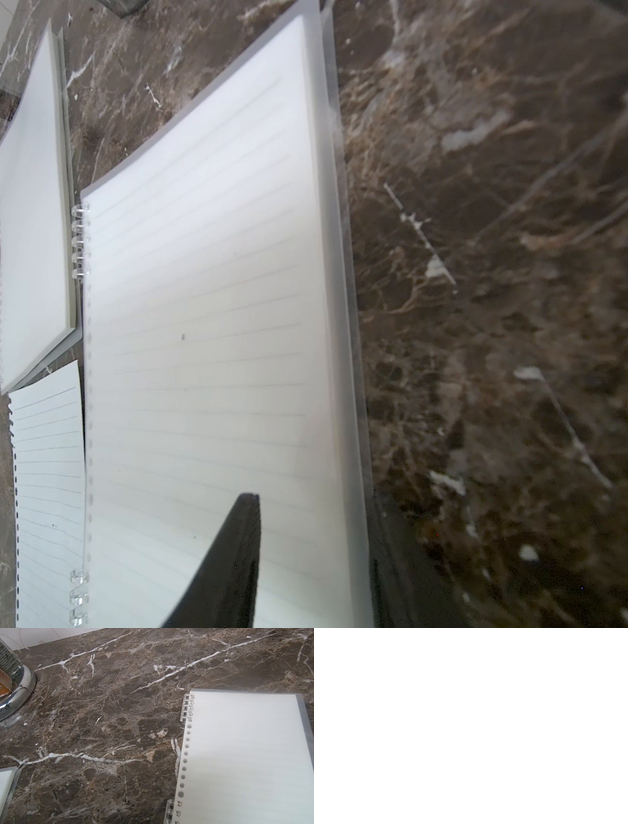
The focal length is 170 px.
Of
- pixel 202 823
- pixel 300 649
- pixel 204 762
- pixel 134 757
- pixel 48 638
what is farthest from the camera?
pixel 48 638

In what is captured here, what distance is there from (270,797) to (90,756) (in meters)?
0.229

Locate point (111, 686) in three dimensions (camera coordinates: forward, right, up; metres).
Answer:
(0.317, -0.081, 0.065)

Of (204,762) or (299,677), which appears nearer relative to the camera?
(204,762)

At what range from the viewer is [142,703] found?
11.07 inches

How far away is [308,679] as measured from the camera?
24.1 cm

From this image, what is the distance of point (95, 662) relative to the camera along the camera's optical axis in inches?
14.43

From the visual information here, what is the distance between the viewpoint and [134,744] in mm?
241

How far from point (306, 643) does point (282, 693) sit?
116mm

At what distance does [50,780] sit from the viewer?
0.238m

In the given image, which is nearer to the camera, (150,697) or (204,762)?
(204,762)

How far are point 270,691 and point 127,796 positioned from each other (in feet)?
0.794

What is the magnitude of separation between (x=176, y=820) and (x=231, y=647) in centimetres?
28.8

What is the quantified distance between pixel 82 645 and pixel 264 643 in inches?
14.99

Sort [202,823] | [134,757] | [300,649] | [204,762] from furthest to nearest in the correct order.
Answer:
[300,649] > [134,757] > [204,762] > [202,823]

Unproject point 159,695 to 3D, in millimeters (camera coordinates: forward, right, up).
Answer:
(282, 5, 45)

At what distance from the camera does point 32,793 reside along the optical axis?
9.15 inches

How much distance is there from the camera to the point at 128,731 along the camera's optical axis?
10.11 inches

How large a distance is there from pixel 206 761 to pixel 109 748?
0.445ft

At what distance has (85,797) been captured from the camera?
214mm

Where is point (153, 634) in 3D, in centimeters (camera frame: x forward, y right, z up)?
(38.1, -0.6, 18.2)

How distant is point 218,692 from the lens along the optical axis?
248mm

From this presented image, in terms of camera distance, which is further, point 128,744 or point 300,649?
point 300,649
